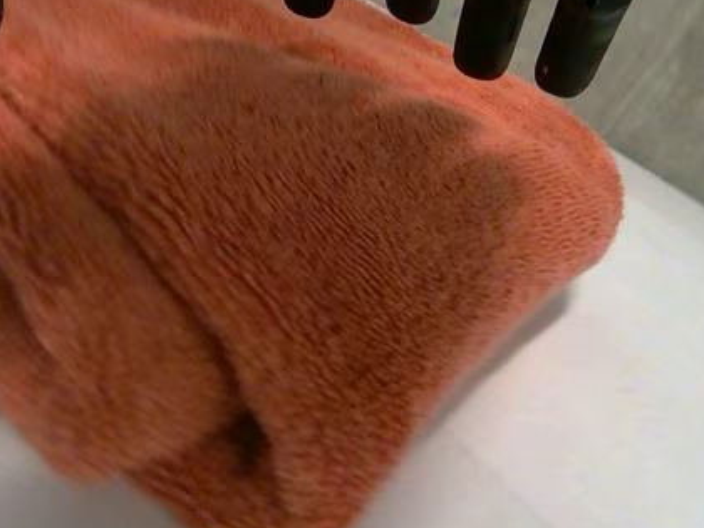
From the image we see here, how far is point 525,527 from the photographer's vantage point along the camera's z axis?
0.156 metres

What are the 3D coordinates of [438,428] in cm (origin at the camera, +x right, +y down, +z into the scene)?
(2.1, 4.1, 17.0)

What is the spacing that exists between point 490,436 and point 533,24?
597 mm

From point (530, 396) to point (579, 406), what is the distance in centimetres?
1.9

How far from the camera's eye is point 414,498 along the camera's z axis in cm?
14.7

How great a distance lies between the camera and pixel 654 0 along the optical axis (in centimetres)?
61.8

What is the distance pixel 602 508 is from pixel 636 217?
12.27 inches

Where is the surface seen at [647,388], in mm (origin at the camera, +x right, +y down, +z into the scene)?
(103, 43, 242)

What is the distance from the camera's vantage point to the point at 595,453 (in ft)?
0.638

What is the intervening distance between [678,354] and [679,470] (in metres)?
0.084

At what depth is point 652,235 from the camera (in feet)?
1.392

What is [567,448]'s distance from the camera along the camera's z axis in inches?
7.46

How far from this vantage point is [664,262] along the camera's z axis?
0.383 m

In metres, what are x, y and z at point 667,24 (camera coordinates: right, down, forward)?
(0.284, -0.217, 0.616)

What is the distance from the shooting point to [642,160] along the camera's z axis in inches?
25.46

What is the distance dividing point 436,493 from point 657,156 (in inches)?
22.68

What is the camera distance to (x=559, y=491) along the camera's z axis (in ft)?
0.566
